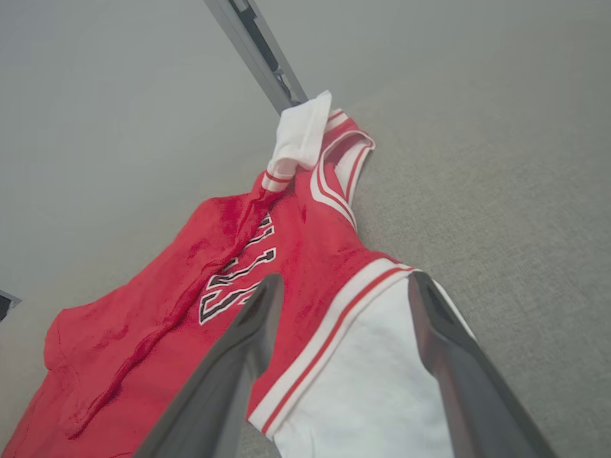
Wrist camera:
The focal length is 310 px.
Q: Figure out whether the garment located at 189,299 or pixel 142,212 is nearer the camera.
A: the garment located at 189,299
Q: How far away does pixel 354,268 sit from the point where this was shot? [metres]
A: 0.162 m
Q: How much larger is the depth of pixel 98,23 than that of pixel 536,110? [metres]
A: 0.328 m
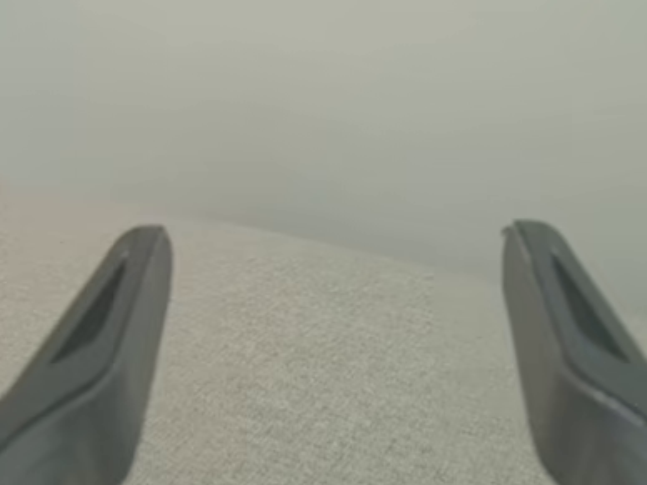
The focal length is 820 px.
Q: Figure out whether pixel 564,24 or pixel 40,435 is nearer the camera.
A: pixel 40,435
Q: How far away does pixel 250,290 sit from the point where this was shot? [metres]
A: 0.411 m
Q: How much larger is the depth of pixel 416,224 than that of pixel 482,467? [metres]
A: 0.409 m
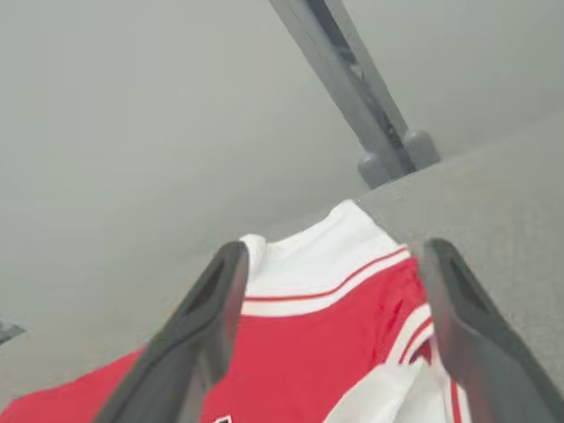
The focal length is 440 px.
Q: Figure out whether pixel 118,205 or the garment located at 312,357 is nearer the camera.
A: the garment located at 312,357
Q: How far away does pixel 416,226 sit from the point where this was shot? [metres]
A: 0.304 m
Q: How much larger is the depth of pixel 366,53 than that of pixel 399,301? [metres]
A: 0.289 m
